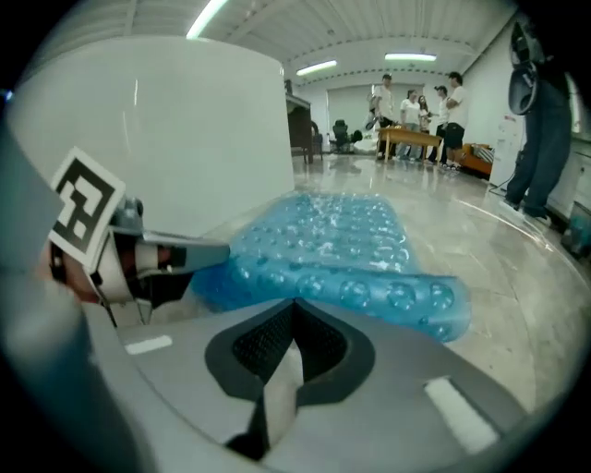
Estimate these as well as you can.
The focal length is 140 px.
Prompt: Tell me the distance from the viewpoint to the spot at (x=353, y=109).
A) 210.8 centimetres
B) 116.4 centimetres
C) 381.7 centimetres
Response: C

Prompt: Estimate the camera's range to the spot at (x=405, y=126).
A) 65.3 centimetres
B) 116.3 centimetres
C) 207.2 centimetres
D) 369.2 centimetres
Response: C

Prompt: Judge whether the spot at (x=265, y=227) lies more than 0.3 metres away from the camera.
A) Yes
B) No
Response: A

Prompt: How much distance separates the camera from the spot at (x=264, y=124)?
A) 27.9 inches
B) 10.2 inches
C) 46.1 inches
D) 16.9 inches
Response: D

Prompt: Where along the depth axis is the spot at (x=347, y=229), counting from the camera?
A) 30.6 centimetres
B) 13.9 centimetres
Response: A

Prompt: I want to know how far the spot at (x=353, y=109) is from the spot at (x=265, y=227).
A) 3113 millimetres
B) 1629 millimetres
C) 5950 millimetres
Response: C

